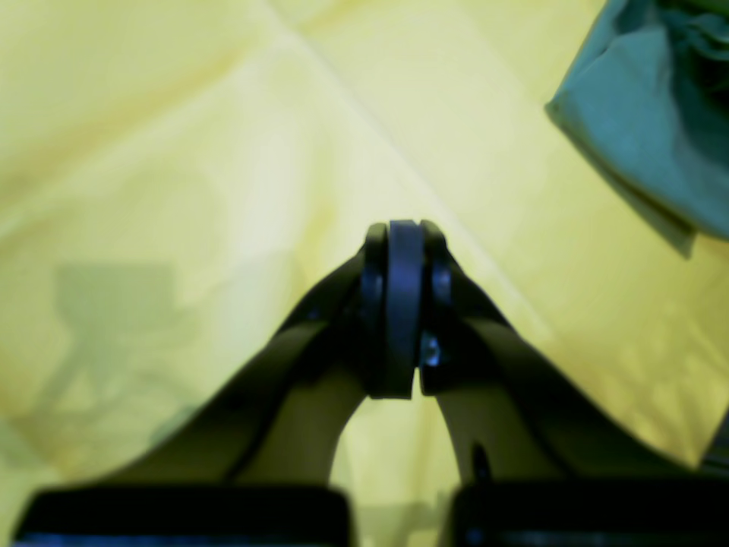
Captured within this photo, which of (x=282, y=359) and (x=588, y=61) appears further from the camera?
(x=588, y=61)

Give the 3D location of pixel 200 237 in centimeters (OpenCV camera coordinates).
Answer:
(-8.1, -1.8, 21.3)

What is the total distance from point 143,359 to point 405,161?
0.576 ft

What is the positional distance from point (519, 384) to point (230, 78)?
23.3cm

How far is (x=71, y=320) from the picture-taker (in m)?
0.191

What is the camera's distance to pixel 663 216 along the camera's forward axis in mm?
298

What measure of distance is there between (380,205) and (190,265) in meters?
0.106

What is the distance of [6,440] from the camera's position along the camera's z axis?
17.8cm

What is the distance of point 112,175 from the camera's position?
0.209 m

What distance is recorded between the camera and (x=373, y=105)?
0.842 ft

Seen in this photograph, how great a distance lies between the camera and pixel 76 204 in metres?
0.202

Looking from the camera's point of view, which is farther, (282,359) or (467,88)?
(467,88)

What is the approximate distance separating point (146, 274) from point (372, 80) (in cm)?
17.3

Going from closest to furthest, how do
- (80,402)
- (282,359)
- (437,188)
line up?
1. (282,359)
2. (80,402)
3. (437,188)

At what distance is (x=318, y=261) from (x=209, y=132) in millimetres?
89

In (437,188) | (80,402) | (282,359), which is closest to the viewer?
(282,359)

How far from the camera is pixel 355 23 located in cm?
26.7

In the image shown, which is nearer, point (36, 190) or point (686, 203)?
point (36, 190)

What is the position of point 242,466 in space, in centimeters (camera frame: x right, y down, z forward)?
(-1.6, 2.5, 5.4)

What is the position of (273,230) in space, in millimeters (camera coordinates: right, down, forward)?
(-47, -22, 222)

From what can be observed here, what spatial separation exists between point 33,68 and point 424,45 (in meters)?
0.219

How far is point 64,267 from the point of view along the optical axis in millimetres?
194

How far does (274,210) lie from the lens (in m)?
0.225
